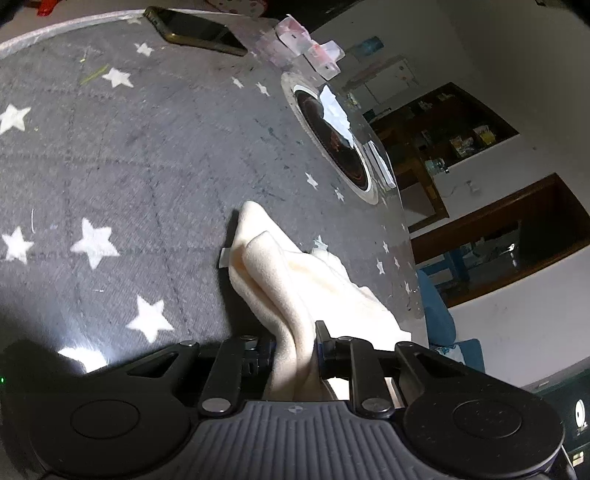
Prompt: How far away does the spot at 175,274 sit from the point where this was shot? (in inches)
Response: 5.2 in

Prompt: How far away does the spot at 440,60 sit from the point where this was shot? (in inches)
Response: 128.9 in

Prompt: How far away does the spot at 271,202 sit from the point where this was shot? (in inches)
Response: 8.9 in

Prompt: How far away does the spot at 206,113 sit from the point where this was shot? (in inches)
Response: 7.9 in

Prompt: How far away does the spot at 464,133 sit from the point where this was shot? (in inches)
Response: 112.8 in

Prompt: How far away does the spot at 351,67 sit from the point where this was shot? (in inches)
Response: 145.5 in

